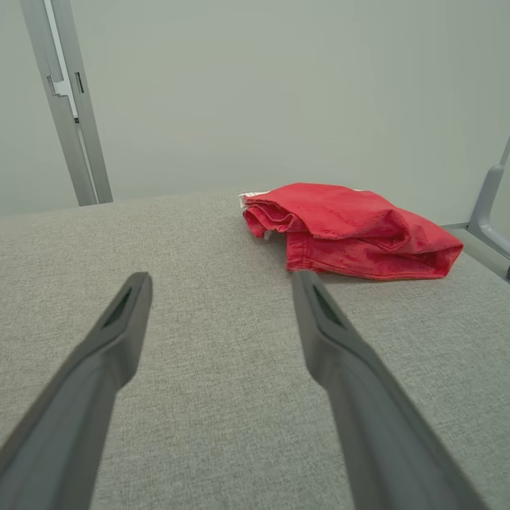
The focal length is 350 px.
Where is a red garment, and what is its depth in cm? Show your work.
Position in the image: (361, 238)
Edges: (246, 221), (461, 243)
Apparent size = sqrt((461 - 246)^2 + (243 - 221)^2) = 216 px
True size ≈ 18.5 cm
Depth = focal length * true size / apparent size = 350 * 18.5 / 216 = 30.0 cm
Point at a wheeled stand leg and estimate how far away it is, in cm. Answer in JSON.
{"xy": [481, 227], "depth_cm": 93.5}
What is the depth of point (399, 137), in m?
0.791
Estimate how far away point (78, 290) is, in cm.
29.6
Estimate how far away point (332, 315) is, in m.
0.090
